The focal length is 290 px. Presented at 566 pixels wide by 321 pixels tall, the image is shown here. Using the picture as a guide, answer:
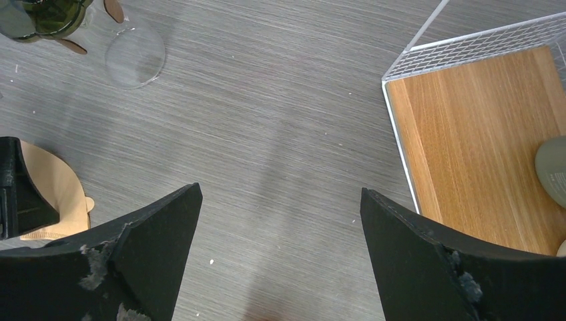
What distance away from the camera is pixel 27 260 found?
0.167 feet

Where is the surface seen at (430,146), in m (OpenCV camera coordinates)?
(0.166, -0.018, 0.328)

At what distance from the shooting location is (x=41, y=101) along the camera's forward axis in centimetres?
37.8

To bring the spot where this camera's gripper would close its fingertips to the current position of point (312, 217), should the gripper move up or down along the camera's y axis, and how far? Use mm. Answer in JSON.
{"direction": "down", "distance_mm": 48}

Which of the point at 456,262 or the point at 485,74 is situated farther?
the point at 485,74

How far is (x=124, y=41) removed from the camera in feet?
1.248

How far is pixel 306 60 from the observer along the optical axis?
36.2 centimetres

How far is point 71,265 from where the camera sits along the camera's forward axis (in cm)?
6.1

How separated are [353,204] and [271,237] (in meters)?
0.103

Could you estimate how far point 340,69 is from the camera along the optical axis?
35.8 cm

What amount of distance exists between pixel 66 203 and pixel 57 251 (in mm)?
371

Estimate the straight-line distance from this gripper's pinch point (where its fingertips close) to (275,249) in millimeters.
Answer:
208

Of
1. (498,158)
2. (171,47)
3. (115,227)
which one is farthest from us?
(171,47)

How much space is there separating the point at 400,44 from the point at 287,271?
30.8cm

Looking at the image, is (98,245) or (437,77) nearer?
(98,245)

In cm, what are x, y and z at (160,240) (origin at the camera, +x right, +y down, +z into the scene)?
(-4.5, 2.9, 10.5)

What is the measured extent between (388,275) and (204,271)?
28.0 cm

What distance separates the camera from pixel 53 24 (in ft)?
0.767

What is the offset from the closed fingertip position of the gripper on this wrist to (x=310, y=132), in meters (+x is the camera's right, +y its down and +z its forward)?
(0.035, -0.052, 0.202)

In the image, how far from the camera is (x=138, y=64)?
0.375 meters

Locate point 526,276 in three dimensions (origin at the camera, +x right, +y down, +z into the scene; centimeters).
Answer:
(4.1, 1.9, 4.8)

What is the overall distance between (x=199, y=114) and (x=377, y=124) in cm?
21.9

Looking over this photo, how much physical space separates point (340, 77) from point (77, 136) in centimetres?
34.4

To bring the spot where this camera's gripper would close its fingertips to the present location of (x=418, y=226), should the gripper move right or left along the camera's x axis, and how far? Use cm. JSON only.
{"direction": "right", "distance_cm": 4.6}

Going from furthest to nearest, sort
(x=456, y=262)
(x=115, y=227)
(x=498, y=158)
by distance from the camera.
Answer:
1. (x=498, y=158)
2. (x=115, y=227)
3. (x=456, y=262)

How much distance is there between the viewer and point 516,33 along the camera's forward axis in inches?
11.35

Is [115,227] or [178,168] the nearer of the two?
[115,227]
